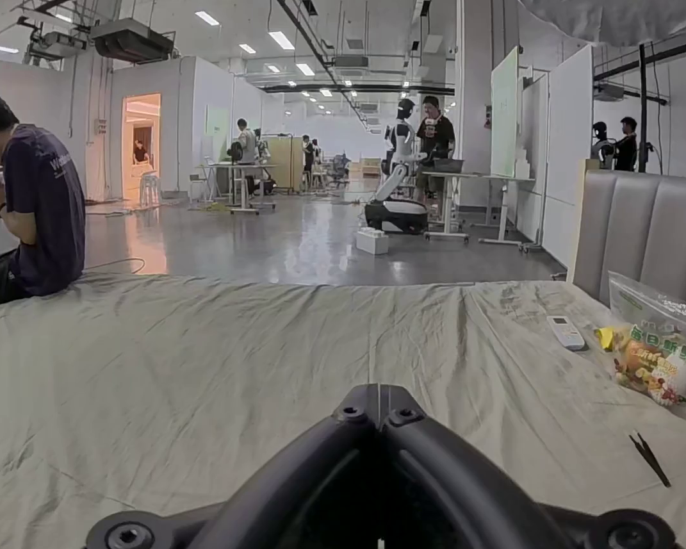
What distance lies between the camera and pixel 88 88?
17.791 ft

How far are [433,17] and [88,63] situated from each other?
22.772 ft

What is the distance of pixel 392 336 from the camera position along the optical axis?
71.3 centimetres

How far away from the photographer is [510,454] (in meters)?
0.388

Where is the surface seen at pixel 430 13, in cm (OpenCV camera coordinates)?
(158.9, -498.1, 558.9)

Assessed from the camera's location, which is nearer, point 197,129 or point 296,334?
point 296,334

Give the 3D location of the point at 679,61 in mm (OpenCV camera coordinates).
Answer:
(6582, -4045, 4110)

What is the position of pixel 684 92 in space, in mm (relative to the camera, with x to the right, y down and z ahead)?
(6630, -3392, 4275)

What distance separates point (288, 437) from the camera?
1.463ft

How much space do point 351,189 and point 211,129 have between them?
3.077 m

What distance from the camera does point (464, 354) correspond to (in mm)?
631

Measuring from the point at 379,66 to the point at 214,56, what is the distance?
3563mm

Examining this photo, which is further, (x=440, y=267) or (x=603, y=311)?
(x=440, y=267)

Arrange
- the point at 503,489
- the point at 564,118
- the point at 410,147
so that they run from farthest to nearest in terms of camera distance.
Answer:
the point at 410,147
the point at 564,118
the point at 503,489

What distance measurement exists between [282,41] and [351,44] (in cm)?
147.2

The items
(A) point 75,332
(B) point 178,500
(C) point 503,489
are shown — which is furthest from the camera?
(A) point 75,332

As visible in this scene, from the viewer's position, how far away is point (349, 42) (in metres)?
6.615

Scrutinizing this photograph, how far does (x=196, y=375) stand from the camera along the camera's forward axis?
0.571m

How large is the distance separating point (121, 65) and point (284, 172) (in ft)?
14.700

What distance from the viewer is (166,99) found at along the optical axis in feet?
19.959

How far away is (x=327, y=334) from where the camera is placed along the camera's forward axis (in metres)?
0.727

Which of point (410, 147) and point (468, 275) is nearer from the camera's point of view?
point (468, 275)

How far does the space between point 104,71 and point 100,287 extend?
7.612 metres
